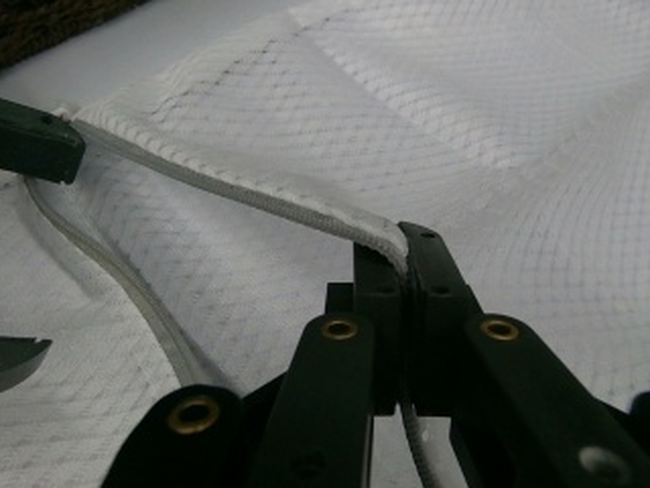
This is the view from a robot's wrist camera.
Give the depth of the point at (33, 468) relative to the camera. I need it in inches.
5.1 inches.

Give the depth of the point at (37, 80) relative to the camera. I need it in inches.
7.5 inches.

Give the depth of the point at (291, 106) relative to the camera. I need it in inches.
7.4 inches.

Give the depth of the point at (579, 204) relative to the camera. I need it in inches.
6.9 inches.

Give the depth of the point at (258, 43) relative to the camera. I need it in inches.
8.1 inches.

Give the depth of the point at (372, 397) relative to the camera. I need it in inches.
2.4 inches.

